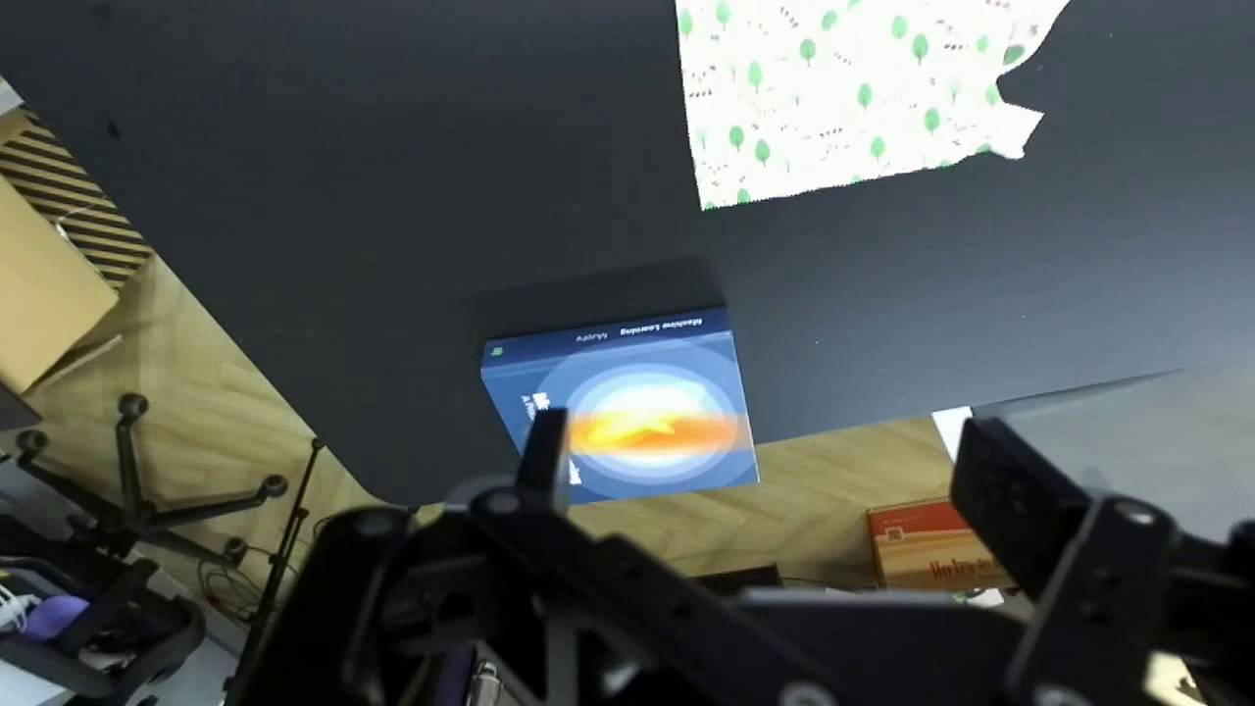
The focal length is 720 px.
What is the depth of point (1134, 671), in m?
0.075
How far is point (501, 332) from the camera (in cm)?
69.8
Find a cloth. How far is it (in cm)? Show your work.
Pixel: (843, 96)
Edges: (685, 103), (1008, 103)
Size in the image = 1008 - 685 = 323 px
Physical size ~ 23.6 cm
Depth = focal length * physical size / size in the image = 720 * 23.6 / 323 = 52.6 cm
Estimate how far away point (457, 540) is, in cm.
11.3
